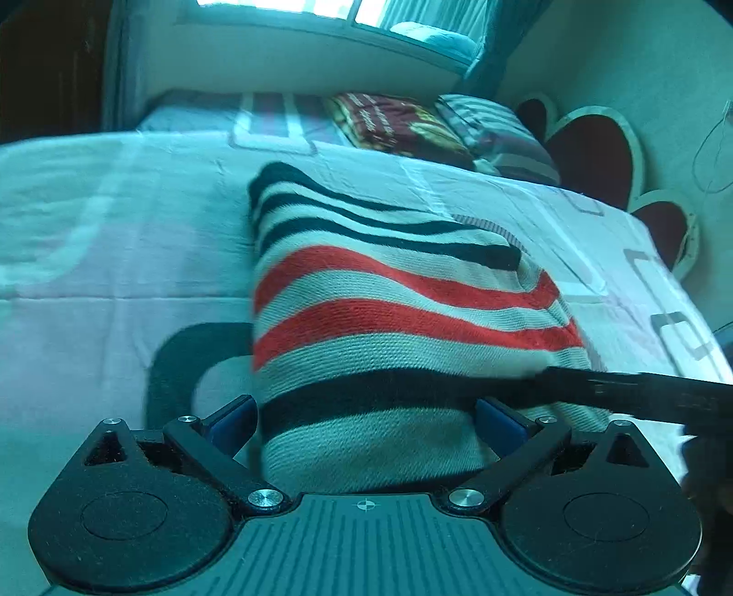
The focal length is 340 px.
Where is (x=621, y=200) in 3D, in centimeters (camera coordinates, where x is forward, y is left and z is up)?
(122.6, -120.6, 56.1)

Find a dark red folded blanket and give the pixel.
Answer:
[393, 122]

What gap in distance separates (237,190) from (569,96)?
6.910ft

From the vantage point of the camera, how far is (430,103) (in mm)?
1674

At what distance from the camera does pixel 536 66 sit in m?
1.507

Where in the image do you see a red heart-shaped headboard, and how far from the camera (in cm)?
(595, 156), 131.5 cm

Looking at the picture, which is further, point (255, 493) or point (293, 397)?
point (293, 397)

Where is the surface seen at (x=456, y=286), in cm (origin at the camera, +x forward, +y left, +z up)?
(20.2, -5.4, 1.9)

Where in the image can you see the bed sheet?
(114, 251)

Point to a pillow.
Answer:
(495, 131)

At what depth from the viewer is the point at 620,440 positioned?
0.077 meters

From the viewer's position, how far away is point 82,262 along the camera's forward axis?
17.9 centimetres

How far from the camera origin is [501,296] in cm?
21.3

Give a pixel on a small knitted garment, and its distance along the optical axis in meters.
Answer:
(388,316), 0.151 meters

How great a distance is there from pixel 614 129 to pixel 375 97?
3.941 feet

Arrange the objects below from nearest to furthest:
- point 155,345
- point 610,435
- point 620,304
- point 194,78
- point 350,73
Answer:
point 610,435, point 155,345, point 620,304, point 194,78, point 350,73

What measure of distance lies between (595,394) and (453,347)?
0.254ft

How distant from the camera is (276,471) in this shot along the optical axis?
110 mm

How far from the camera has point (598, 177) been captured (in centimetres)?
132.7

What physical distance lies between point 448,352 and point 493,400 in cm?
3.2

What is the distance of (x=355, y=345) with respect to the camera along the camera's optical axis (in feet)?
0.434

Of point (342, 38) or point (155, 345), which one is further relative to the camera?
point (342, 38)
